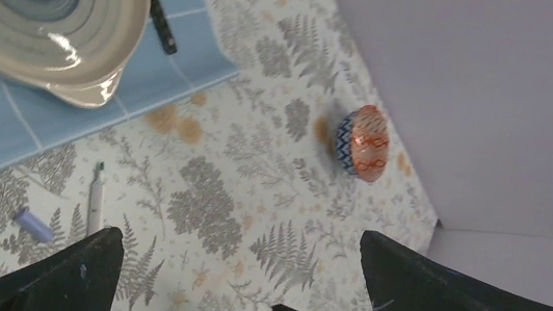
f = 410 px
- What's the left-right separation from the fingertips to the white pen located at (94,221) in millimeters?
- Left: 134 mm
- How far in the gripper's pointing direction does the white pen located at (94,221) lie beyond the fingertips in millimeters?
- 130 mm
